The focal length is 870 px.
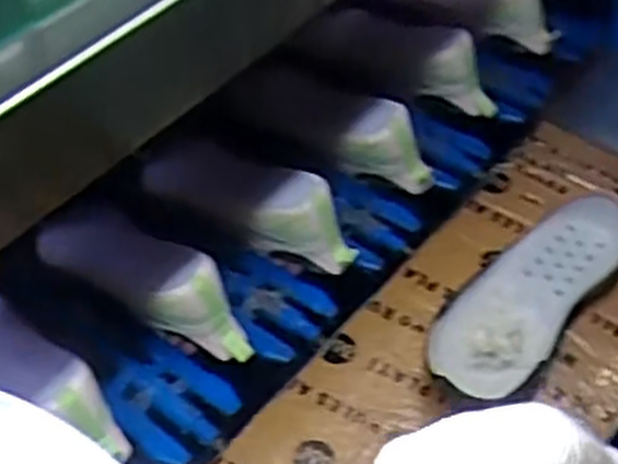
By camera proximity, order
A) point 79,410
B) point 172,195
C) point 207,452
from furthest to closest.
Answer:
point 172,195 → point 207,452 → point 79,410

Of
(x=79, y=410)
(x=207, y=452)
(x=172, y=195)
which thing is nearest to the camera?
(x=79, y=410)

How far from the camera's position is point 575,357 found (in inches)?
29.31

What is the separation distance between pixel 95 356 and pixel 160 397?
6.8 cm

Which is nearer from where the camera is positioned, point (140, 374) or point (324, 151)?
point (140, 374)

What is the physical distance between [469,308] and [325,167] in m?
0.205

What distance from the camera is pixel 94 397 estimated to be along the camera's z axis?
682mm

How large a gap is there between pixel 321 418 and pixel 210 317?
122 millimetres

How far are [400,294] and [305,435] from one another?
0.501ft

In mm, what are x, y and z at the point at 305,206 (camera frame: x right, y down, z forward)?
(-3, -22, 752)

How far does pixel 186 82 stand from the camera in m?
0.629

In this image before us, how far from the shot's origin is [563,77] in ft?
3.155

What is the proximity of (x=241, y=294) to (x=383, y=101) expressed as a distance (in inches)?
8.67

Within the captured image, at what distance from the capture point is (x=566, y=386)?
724 mm

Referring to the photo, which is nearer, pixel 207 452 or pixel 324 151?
pixel 207 452

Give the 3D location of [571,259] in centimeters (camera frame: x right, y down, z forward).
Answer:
(22.9, 2.4, 77.1)

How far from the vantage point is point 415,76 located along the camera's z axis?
35.18 inches

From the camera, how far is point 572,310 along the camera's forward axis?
0.754 m

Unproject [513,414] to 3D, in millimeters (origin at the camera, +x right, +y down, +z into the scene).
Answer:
(75, 67, 323)

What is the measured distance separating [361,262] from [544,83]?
30.0cm

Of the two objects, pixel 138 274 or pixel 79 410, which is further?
pixel 138 274

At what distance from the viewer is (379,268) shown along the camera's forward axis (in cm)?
82.4

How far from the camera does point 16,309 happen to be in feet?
2.479
